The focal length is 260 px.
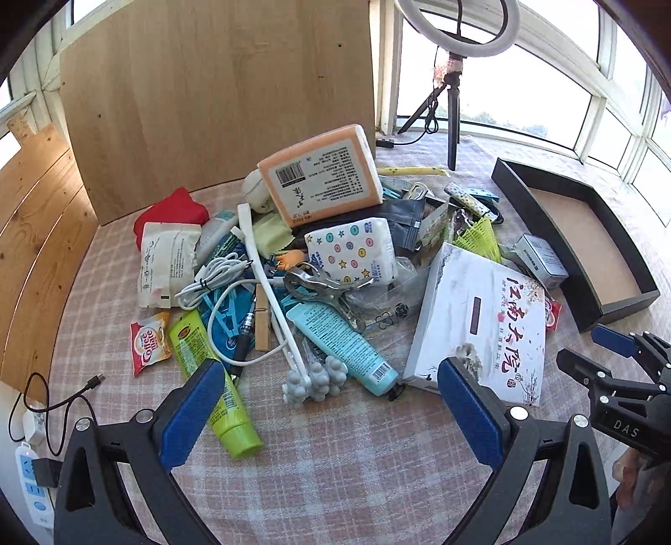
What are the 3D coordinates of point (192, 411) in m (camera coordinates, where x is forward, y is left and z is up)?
(0.074, 0.050, -0.046)

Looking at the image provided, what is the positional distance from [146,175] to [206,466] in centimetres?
43.1

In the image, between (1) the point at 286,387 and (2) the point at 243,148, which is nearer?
(1) the point at 286,387

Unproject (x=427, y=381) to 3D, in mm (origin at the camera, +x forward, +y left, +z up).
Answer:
(161, -67, -67)

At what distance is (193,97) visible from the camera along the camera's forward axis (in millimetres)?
267

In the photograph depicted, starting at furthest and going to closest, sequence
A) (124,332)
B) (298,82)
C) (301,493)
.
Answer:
1. (298,82)
2. (124,332)
3. (301,493)

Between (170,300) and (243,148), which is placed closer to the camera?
(170,300)

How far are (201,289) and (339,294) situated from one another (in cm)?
13.1

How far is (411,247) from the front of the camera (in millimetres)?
211

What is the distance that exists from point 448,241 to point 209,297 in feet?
0.828

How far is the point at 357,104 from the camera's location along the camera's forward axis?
1.087ft

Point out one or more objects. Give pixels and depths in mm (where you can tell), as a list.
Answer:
- white cable (210, 276)
- metal clip (323, 289): 208 mm
- spotted tissue pack (352, 251): 205 mm
- tray (541, 218): 269 mm
- orange tissue pack (323, 176): 240 mm
- turquoise tube (344, 340): 201 mm

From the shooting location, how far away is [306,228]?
0.283 meters

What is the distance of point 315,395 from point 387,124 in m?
0.510

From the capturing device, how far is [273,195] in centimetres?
26.2

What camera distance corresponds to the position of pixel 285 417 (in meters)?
0.183

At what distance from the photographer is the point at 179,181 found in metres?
0.353

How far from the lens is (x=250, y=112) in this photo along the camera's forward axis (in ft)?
1.016
